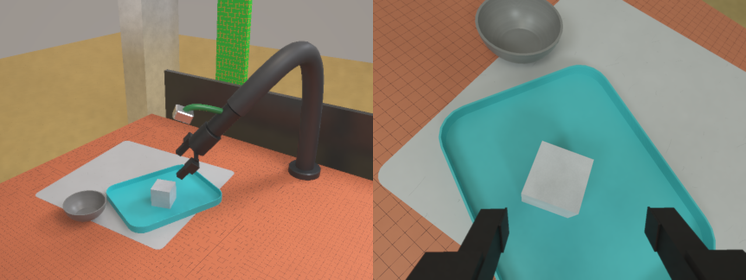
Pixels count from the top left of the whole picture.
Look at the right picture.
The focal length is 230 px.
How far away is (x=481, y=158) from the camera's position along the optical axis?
24.4 centimetres

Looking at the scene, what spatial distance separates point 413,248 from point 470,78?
0.190 m

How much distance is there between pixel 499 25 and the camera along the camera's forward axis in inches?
12.02

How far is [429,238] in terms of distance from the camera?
0.212 meters

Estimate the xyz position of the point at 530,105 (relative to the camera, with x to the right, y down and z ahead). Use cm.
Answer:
(-3.5, -4.2, 27.6)

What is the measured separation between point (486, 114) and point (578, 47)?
164 mm

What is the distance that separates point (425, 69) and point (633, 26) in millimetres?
302

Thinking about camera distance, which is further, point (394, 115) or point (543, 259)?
point (394, 115)

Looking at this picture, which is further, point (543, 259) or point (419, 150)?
point (419, 150)

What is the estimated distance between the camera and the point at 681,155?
0.284m

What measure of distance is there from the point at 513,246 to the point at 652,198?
156 millimetres

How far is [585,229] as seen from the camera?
0.761ft

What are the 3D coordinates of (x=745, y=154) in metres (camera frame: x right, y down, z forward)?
(0.242, 0.019, 0.298)

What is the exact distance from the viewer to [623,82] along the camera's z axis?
12.36 inches

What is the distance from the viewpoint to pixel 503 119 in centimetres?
26.4

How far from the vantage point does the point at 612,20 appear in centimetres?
35.7

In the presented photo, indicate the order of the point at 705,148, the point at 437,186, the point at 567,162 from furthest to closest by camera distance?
the point at 705,148
the point at 437,186
the point at 567,162
